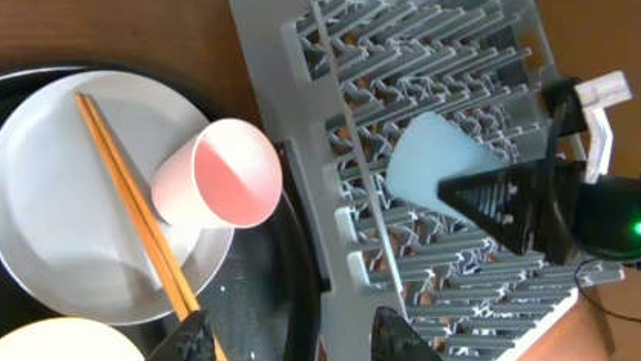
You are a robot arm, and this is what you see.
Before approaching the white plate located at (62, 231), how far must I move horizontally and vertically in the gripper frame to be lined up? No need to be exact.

Left by 16 centimetres; down by 13 centimetres.

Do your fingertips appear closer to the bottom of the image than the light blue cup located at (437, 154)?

Yes.

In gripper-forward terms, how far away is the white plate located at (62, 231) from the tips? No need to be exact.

22 centimetres.

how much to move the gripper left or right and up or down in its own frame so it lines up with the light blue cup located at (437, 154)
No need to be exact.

Right by 12 centimetres; down by 11 centimetres.

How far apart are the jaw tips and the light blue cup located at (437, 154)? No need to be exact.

34 centimetres.

